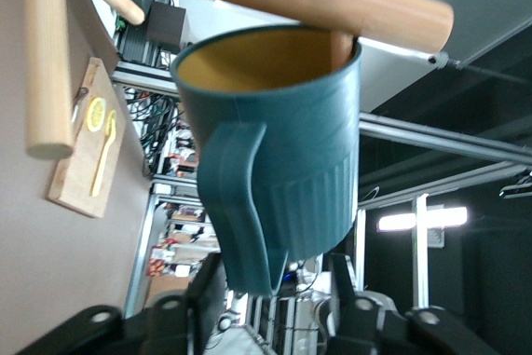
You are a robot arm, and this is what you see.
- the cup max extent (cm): 10.6
